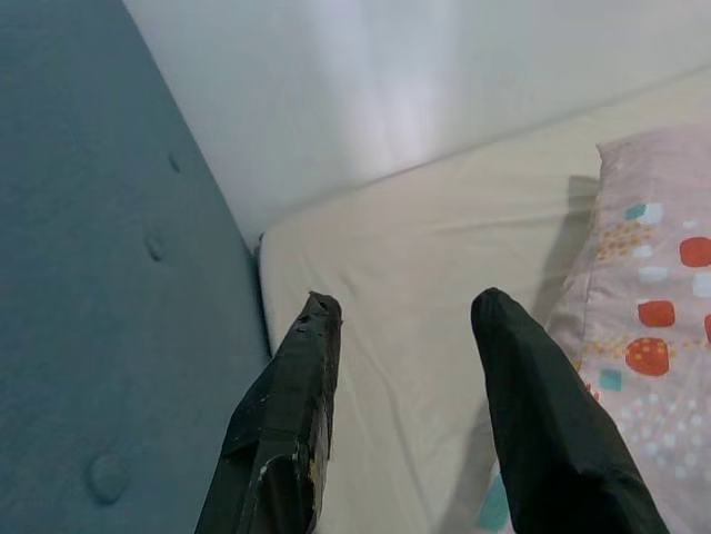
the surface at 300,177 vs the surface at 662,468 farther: the surface at 300,177
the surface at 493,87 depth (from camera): 35 inches
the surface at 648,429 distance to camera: 12 inches
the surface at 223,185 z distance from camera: 33 inches
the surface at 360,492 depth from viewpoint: 18 inches
